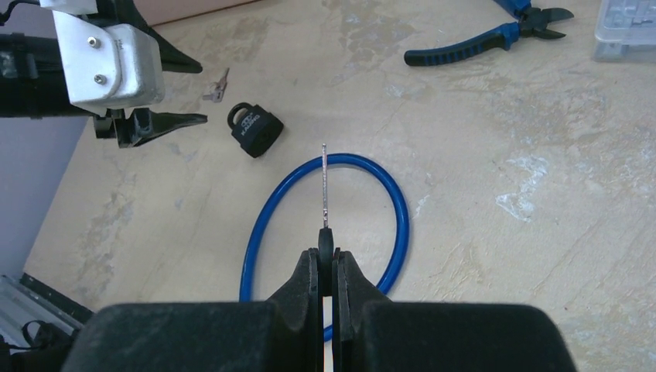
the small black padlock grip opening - 2 inches
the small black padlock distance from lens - 16 inches
